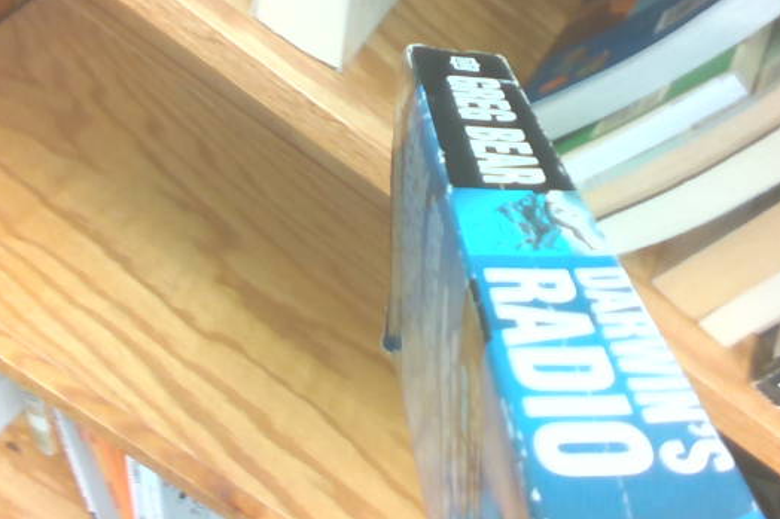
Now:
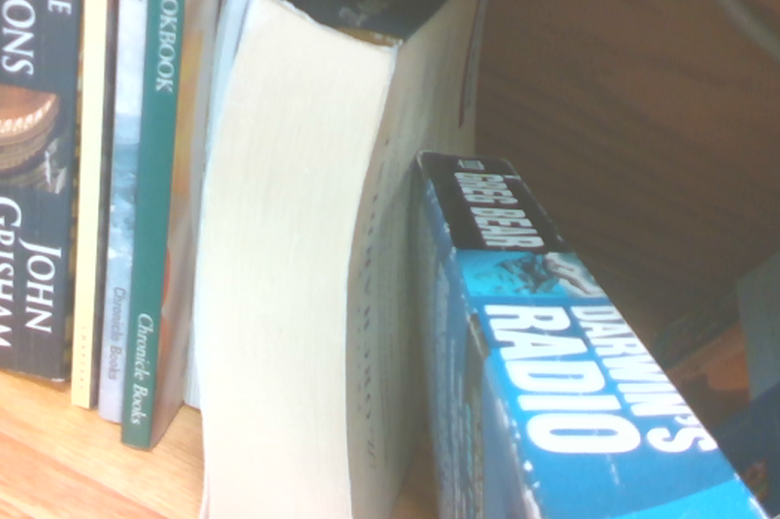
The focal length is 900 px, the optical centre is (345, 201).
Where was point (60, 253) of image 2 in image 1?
out of view
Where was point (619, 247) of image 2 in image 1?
out of view
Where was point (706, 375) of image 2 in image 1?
[610, 4]
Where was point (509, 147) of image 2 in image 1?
out of view
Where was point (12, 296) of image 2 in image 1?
out of view
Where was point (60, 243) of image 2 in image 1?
out of view
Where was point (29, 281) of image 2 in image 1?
out of view
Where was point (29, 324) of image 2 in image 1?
out of view
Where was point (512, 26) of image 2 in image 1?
out of view
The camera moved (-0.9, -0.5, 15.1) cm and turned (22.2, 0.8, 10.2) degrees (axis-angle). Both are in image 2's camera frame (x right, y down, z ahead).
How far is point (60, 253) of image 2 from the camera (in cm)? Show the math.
In image 1: out of view, so can't triangulate
Depth by eye ≈ 24.2 cm
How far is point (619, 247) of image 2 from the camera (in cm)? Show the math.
In image 1: out of view, so can't triangulate
Depth by eye ≈ 51.4 cm
